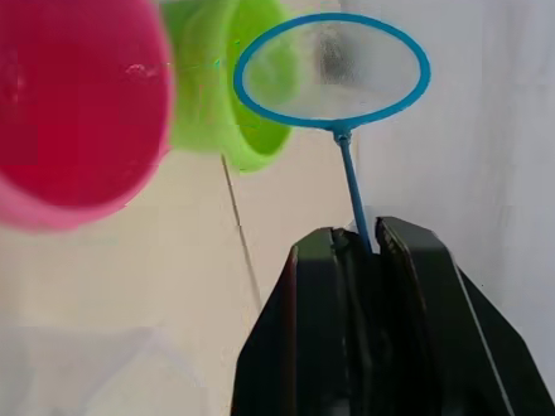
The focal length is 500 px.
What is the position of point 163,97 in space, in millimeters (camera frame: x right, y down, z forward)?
(-50, -49, 224)

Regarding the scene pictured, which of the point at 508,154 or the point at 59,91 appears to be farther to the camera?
the point at 508,154

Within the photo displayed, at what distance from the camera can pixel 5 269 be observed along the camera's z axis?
0.233 meters

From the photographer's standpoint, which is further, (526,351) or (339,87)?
(339,87)

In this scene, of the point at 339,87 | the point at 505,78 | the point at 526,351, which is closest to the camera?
the point at 526,351

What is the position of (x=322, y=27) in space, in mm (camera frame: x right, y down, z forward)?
(19, -75, 206)

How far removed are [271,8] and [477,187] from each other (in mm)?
503

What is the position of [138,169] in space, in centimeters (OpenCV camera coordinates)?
(-5.9, -1.6, 21.7)

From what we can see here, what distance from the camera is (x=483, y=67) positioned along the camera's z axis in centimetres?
62.6

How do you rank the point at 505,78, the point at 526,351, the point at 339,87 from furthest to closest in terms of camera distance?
1. the point at 505,78
2. the point at 339,87
3. the point at 526,351

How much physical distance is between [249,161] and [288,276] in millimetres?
219

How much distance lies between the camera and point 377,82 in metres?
0.208

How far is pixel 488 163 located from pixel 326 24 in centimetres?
54.6

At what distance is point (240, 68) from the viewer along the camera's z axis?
188mm

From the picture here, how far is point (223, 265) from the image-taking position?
416 mm

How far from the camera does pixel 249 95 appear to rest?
183mm

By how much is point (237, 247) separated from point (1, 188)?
272mm

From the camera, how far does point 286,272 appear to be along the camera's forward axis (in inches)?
2.87

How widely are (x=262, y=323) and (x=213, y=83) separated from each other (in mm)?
195

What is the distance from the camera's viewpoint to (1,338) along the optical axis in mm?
233

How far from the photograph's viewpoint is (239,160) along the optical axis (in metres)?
0.281

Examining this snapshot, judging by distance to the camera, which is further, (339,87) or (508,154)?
(508,154)

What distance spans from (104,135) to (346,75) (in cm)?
10.9
